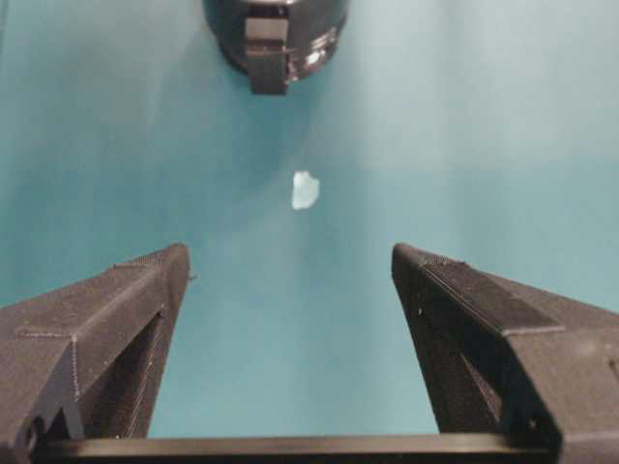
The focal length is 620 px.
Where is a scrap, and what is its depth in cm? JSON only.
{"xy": [306, 190], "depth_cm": 28.9}
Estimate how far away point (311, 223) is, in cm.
28.4
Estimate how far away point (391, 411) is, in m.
0.26
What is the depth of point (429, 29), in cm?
31.6
